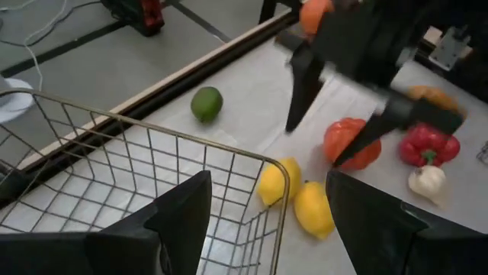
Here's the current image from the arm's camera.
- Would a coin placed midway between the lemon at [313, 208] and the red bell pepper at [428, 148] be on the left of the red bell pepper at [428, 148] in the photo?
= yes
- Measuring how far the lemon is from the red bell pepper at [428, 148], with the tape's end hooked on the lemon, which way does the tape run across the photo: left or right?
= right
